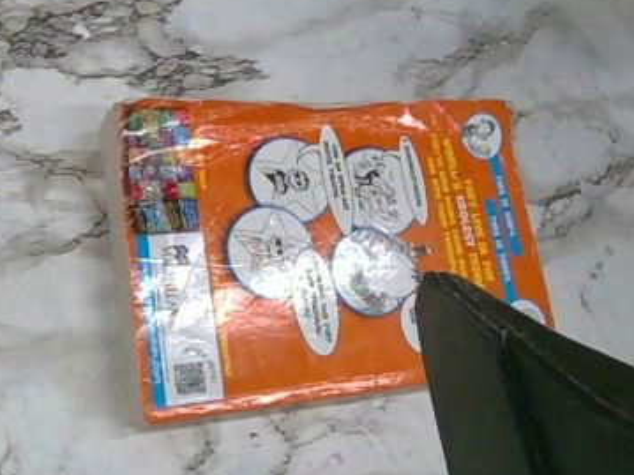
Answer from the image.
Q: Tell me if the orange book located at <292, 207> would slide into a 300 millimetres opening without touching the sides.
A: yes
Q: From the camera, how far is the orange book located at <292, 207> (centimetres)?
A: 32.9 centimetres
